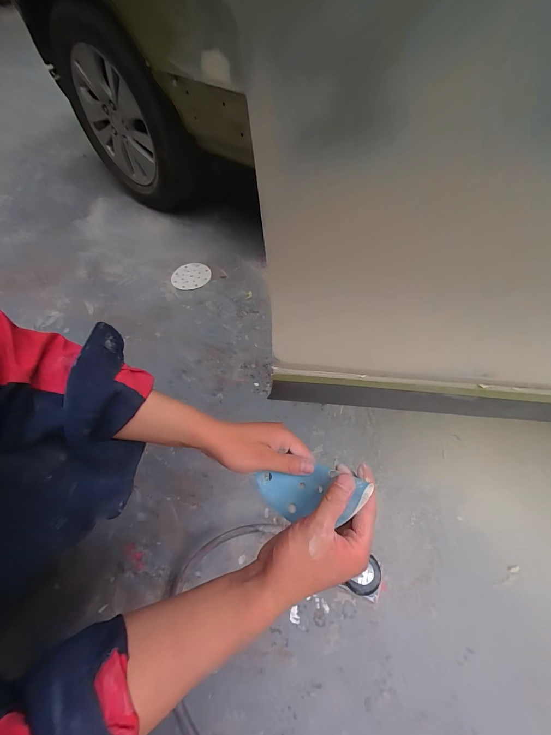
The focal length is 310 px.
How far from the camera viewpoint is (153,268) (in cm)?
118.3

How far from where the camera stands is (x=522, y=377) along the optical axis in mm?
265

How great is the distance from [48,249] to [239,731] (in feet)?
5.208

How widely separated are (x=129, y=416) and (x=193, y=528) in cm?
42.5

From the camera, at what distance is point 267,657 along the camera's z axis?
553 millimetres

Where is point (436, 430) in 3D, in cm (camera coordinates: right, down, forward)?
(39.2, 15.2, 75.0)

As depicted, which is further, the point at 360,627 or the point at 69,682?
the point at 360,627

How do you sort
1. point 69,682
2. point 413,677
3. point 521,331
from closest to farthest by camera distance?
point 521,331 → point 69,682 → point 413,677

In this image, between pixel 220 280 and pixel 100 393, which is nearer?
pixel 100 393

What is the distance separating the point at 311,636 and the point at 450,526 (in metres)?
0.352

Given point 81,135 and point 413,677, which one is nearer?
point 413,677

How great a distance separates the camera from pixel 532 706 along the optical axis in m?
0.504

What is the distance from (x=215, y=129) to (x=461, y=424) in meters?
1.037

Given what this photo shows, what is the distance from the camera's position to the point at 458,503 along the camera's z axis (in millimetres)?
666

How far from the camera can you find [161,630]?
11.16 inches

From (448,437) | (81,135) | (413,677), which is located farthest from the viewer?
(81,135)

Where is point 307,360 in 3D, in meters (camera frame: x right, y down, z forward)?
(0.029, -0.006, 0.273)

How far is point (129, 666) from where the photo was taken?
0.266 metres

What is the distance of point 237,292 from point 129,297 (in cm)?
38.8

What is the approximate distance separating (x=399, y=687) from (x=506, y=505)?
1.299 feet

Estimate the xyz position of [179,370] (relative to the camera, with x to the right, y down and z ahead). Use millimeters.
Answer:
(-285, 9, 914)

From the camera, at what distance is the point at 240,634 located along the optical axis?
0.269 meters

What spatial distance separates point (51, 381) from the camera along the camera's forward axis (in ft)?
1.121
